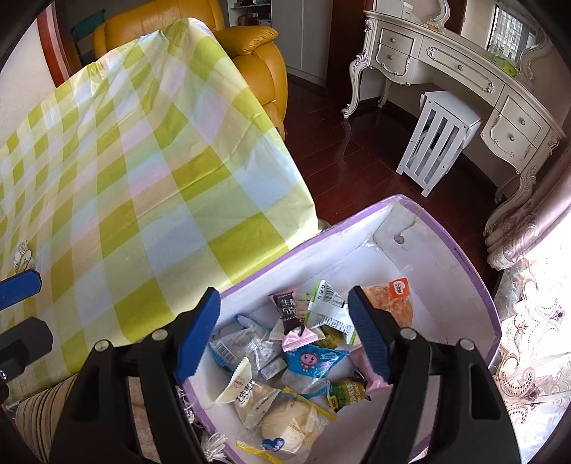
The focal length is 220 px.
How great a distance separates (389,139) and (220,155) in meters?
1.378

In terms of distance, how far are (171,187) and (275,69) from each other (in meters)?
0.923

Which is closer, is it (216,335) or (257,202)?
(257,202)

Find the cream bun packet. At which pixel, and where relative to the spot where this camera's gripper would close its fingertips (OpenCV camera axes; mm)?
(250, 389), offset (-37, 123, 56)

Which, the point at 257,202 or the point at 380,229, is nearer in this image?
the point at 257,202

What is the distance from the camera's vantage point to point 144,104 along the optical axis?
0.279 meters

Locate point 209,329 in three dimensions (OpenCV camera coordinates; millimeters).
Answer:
(-36, 45, 93)

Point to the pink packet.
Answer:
(368, 371)

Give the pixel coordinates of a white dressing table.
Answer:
(464,71)

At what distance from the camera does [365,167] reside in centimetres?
108.7

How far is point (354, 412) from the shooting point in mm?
212

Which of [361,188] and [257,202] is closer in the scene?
[257,202]

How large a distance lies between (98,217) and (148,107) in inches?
8.23

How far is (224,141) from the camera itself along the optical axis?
0.727ft

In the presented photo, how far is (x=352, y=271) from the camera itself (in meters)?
0.315

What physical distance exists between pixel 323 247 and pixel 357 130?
1.308 m

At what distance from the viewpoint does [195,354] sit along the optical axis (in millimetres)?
75

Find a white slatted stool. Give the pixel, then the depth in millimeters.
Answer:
[439, 139], 728 millimeters

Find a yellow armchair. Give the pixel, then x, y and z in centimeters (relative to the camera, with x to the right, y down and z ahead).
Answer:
(257,61), at (-12.3, -78.4, 75.8)

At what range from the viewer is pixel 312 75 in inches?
62.45

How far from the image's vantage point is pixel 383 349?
0.068 meters

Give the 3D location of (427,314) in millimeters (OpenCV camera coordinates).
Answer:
(222, 124, 275)
